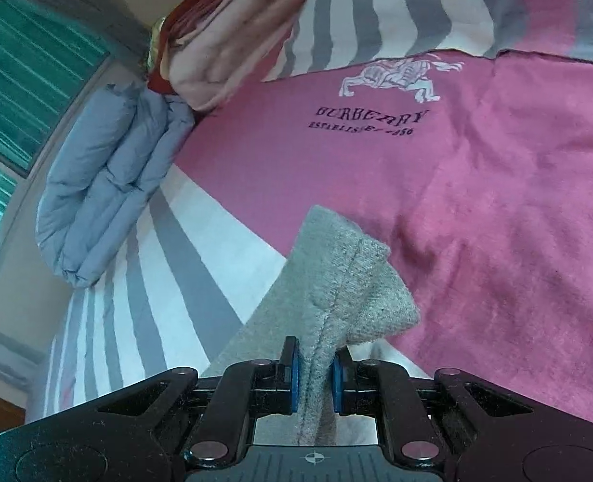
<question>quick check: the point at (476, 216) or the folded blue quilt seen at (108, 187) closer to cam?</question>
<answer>The point at (476, 216) is closer.</answer>
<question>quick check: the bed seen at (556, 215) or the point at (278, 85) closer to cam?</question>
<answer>The bed seen at (556, 215) is closer.</answer>
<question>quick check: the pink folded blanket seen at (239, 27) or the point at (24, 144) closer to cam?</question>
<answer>The pink folded blanket seen at (239, 27) is closer.</answer>
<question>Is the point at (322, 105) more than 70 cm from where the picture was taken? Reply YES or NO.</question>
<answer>NO.</answer>
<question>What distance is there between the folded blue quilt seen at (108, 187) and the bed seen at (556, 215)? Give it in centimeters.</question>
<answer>Somewhere around 90.6 cm.</answer>
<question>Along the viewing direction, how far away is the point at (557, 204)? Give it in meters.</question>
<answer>Approximately 0.162 m.</answer>
